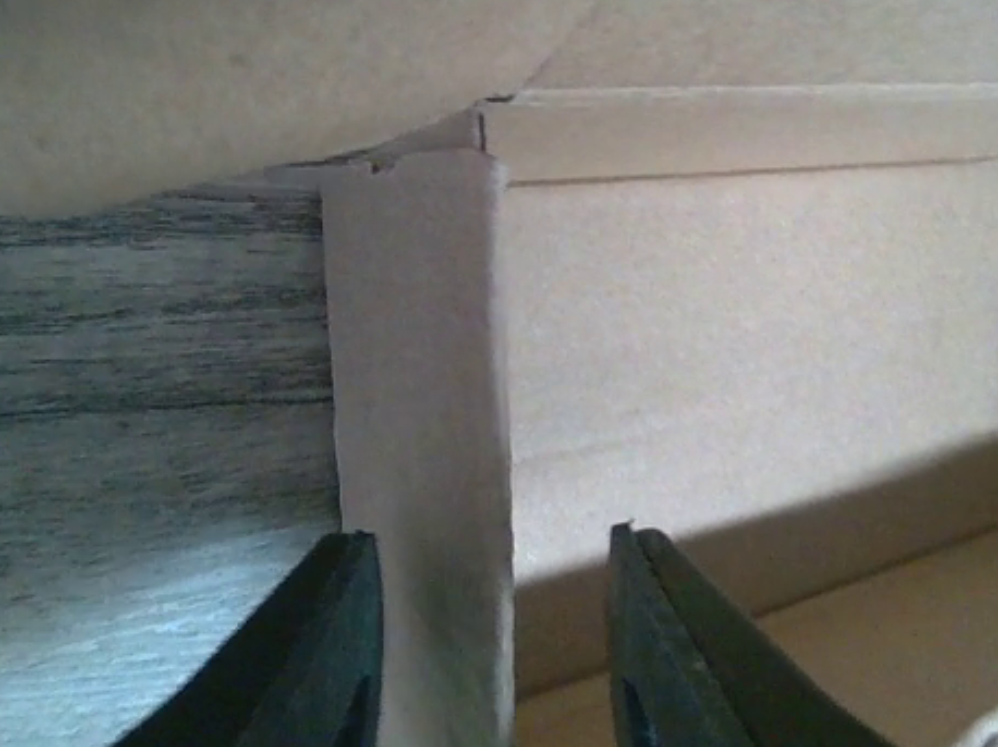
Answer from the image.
> Side offset from my fingertips to the box located at (755, 323)?
Right 5.0 centimetres
> find the forward offset of the box located at (755, 323) from the fingertips along the tool axis
About 7.2 centimetres
